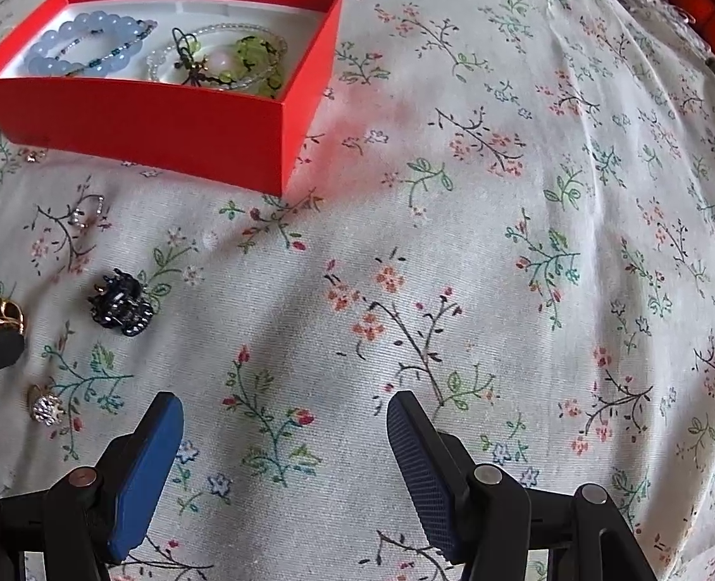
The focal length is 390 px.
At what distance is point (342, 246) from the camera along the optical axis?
0.154 metres

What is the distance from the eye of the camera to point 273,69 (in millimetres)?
141

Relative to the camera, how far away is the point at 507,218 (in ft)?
0.574

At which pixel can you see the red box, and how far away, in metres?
(172, 124), 0.129 metres

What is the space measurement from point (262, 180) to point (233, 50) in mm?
65

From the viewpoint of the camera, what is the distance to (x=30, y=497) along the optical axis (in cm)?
5.3

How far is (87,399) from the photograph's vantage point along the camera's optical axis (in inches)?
4.84

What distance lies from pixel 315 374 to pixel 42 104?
0.174 metres

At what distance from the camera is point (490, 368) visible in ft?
0.500

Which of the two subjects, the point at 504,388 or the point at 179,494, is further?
the point at 504,388

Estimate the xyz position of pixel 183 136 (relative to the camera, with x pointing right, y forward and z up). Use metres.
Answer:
(-0.067, 0.135, 0.063)

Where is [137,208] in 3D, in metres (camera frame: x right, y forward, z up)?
(-0.095, 0.149, 0.037)

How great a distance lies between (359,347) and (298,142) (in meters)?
0.092

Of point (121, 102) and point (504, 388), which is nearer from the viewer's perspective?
point (121, 102)

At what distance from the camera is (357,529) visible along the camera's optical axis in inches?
4.78

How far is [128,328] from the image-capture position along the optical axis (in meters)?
0.132

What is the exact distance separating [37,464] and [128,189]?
0.130m
